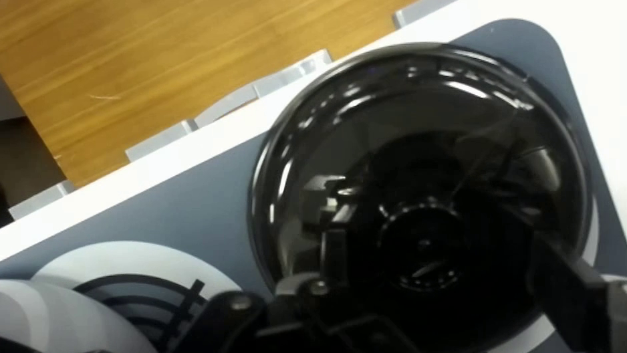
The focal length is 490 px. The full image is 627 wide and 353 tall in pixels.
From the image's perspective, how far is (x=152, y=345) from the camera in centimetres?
19.6

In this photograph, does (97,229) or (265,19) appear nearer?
(97,229)

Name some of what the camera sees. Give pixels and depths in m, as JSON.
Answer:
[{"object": "glossy black lid", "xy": [420, 109], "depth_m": 0.160}]

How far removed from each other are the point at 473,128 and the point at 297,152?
0.060 m

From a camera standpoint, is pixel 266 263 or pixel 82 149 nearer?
pixel 266 263

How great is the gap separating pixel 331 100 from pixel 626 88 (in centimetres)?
9.8

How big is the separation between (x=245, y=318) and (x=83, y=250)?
0.103 meters

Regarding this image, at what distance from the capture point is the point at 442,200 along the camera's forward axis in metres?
0.164

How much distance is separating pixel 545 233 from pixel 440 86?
59mm

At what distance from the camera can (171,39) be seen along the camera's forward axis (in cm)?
67.1

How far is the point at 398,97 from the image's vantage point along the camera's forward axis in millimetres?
160

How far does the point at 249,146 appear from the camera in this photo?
0.171 m

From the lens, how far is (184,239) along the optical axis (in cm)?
18.4

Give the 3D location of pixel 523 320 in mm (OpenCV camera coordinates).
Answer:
(78, 54, 175)

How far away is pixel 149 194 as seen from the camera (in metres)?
0.178

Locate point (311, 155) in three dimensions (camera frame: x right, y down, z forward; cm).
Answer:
(-0.1, -0.7, 16.8)

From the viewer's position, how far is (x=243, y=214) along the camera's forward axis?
17.9 centimetres

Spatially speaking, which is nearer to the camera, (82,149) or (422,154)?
(422,154)
